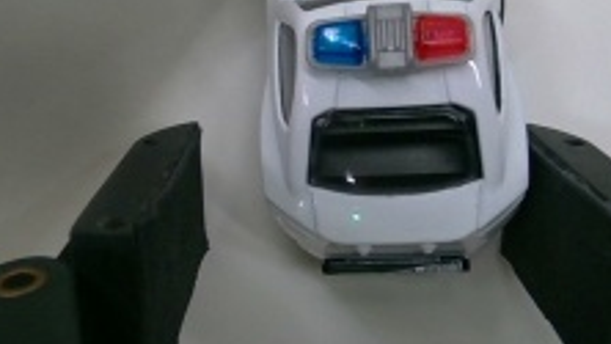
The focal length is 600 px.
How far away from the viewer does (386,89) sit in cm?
8.2

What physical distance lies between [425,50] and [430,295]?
0.050 metres

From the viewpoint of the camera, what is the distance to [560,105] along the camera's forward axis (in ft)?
0.370

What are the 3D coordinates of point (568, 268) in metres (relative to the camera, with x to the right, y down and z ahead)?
(0.034, 0.012, 0.078)

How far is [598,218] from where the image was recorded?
72 millimetres

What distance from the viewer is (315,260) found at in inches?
4.47

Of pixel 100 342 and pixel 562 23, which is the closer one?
pixel 100 342

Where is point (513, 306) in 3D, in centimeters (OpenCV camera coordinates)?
(3.8, 2.4, 11.0)

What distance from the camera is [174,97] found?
0.386ft

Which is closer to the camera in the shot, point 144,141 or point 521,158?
point 521,158

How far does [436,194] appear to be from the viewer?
81 mm

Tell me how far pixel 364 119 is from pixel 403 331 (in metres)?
0.048

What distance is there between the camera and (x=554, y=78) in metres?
0.113

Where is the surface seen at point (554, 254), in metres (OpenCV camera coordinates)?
(0.033, 0.011, 0.081)

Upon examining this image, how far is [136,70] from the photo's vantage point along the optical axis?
10.9 cm

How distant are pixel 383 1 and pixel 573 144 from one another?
3.5 cm

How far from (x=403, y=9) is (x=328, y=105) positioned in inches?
0.65

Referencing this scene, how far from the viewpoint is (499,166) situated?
0.268 ft

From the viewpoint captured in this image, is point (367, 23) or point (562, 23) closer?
point (367, 23)

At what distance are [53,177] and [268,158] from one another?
0.152ft
